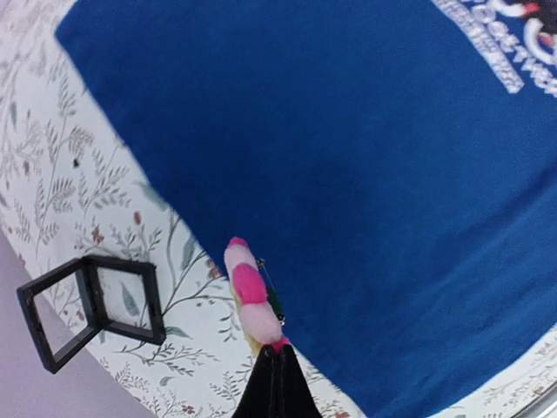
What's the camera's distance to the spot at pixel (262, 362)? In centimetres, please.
7.8 centimetres.
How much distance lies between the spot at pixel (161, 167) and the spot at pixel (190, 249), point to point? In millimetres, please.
58 millimetres.
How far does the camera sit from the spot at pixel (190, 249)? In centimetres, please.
19.5 centimetres.
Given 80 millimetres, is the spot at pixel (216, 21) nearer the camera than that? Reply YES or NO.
NO.
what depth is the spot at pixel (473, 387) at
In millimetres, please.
175 millimetres.
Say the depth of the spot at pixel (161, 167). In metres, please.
0.186 metres.
